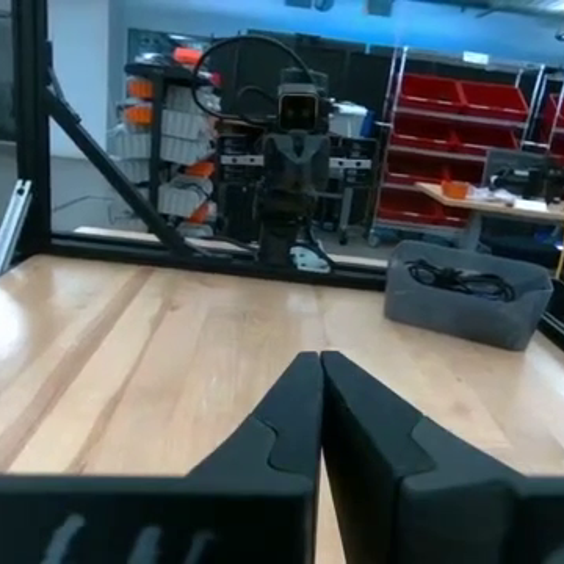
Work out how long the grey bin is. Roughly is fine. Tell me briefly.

177mm.

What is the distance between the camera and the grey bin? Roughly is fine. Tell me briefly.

Roughly 588mm.

